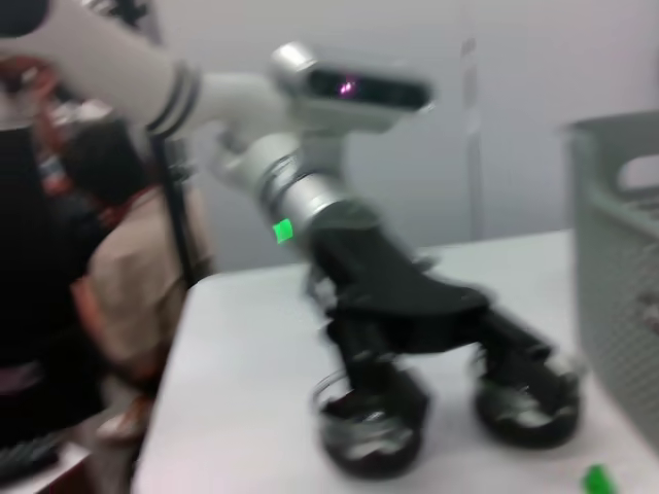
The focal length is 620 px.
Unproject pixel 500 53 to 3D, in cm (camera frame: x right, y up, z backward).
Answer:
(21.8, 26.1, -83.2)

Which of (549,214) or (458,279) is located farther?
(549,214)

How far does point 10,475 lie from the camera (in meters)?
0.740

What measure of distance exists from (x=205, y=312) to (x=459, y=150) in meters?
0.423

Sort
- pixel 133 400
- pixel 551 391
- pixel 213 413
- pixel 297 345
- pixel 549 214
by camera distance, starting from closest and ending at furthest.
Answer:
pixel 551 391, pixel 213 413, pixel 297 345, pixel 549 214, pixel 133 400

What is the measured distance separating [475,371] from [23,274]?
448mm

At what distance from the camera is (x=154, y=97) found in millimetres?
428

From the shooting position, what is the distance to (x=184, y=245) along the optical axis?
1.162m

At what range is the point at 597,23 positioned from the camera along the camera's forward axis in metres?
0.814

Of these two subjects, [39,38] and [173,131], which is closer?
[39,38]

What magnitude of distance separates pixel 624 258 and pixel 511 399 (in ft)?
0.376

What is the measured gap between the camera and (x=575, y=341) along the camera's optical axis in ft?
1.780

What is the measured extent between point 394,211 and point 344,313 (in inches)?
21.50

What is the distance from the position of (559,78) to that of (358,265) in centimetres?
58.5

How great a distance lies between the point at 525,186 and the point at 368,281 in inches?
22.86

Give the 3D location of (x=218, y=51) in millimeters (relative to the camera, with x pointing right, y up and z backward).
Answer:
(-155, 262, -829)

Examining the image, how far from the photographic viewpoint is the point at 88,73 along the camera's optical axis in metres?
0.404

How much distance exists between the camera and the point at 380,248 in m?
0.406

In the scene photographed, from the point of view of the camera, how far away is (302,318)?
25.43 inches

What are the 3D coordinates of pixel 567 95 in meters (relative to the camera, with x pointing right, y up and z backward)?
(0.312, 0.209, -0.848)

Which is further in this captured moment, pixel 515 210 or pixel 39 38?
pixel 515 210

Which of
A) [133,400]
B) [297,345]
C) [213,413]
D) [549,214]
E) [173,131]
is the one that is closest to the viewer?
[173,131]

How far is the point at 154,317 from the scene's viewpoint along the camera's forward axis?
1385 millimetres
